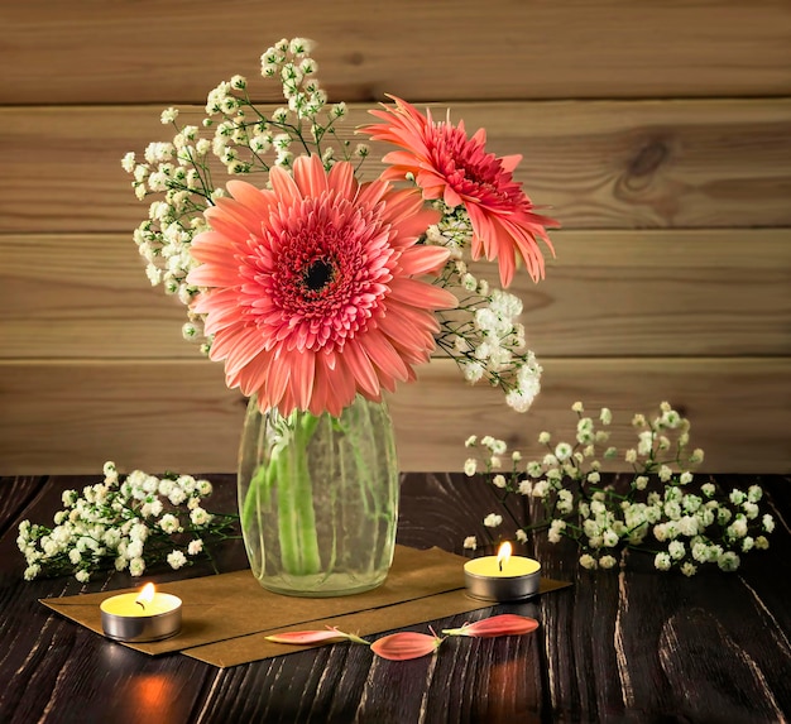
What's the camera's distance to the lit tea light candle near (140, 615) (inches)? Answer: 33.7
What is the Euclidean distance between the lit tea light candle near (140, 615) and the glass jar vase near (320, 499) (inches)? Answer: 4.1
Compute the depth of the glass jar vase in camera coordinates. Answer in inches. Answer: 35.2
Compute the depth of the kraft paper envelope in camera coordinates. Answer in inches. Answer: 35.1
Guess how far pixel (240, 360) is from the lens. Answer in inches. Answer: 33.5
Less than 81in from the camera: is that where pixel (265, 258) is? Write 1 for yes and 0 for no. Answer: 1
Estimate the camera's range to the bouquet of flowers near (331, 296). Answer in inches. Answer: 33.4
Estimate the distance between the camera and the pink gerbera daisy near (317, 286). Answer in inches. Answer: 33.5
